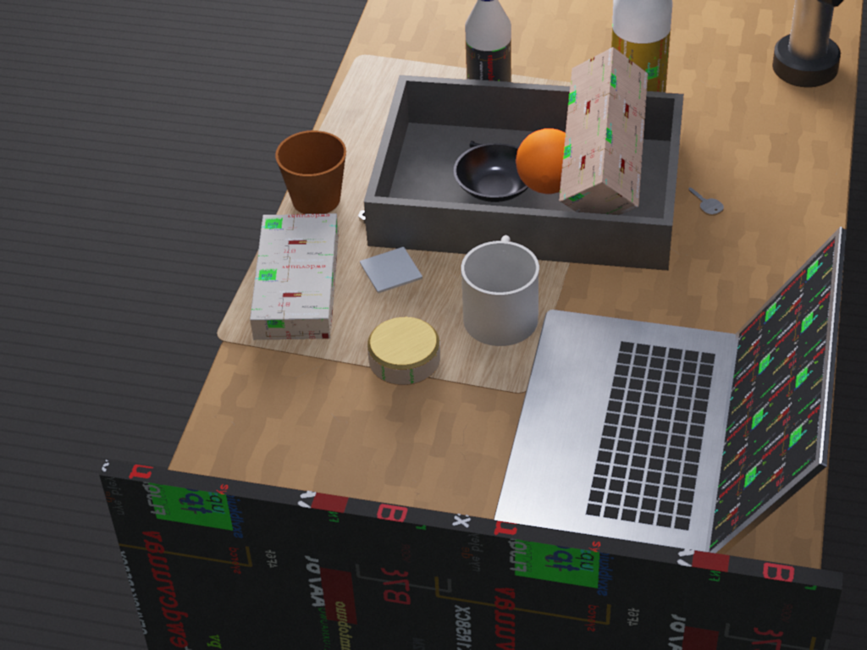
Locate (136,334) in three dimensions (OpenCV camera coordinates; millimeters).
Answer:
(-509, 17, 2883)

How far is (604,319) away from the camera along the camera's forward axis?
2.008 m

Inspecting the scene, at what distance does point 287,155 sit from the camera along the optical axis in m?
2.171

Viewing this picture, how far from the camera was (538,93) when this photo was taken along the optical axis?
222.9 cm

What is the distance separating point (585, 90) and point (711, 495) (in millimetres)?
570

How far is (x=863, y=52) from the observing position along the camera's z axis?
3365 millimetres

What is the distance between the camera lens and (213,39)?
3.479 m

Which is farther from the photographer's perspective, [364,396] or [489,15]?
[489,15]

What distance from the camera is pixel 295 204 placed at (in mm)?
2175

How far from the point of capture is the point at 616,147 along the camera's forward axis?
6.710 ft

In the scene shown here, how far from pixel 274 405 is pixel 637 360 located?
42.6cm

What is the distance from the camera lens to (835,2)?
7.323ft

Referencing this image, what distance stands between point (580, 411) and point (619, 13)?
0.558 meters

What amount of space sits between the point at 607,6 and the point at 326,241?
2.182 ft

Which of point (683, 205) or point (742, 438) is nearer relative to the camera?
point (742, 438)

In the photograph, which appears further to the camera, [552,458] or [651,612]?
[552,458]

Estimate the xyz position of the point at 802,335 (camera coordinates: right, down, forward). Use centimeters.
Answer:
(39.3, 1.1, 179.0)
